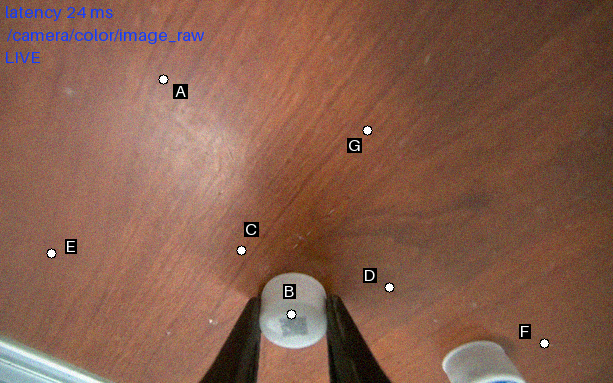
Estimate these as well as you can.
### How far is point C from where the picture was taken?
Maybe 0.086 metres.

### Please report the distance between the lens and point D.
0.095 metres or so.

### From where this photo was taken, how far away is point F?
It's about 0.113 metres away.

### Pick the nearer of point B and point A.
Point A is in front.

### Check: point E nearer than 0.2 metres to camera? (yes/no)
yes

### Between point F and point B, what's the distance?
Straight line: 0.139 metres.

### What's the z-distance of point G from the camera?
Somewhere near 0.069 metres.

